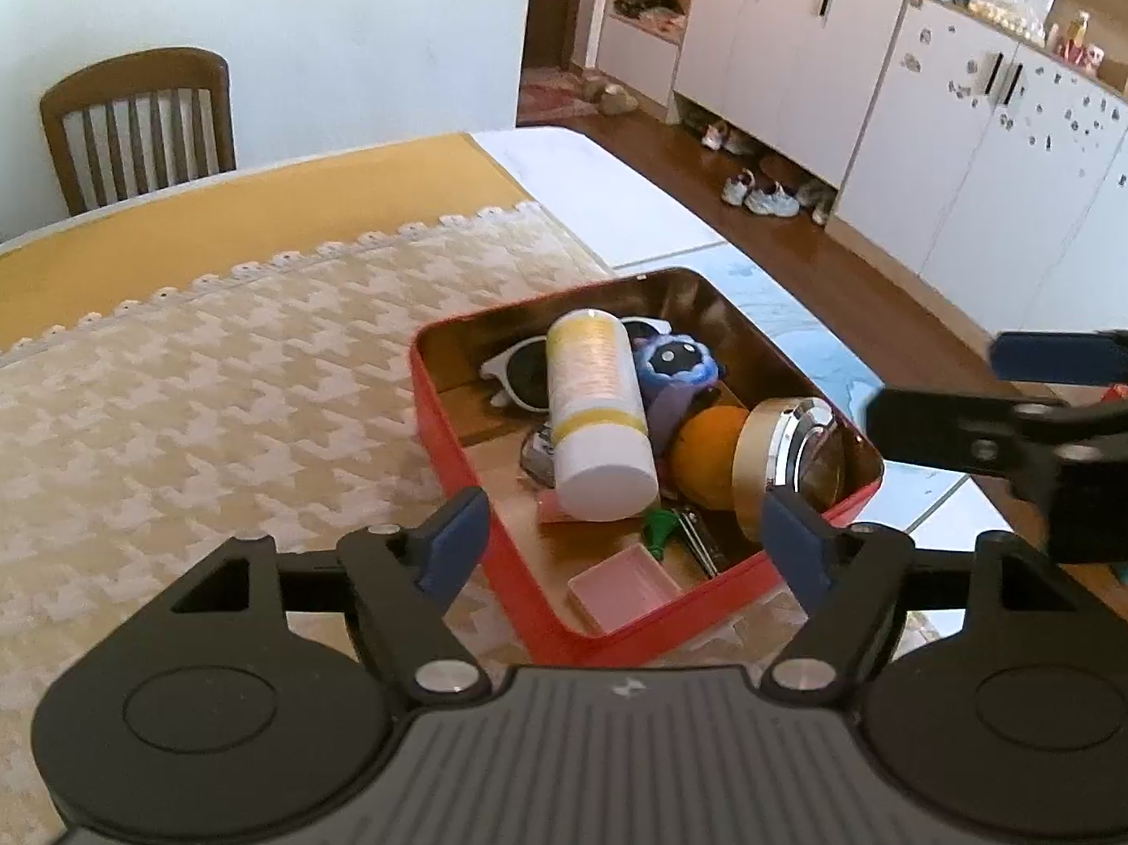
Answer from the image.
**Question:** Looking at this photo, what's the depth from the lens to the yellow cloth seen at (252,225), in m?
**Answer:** 0.435 m

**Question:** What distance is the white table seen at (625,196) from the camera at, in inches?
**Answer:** 22.2 in

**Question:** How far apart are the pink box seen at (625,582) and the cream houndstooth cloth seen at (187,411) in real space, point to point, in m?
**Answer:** 0.273 m

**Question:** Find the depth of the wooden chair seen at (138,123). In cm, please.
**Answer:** 80.6 cm

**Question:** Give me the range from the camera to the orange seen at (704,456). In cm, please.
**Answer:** 28.3 cm

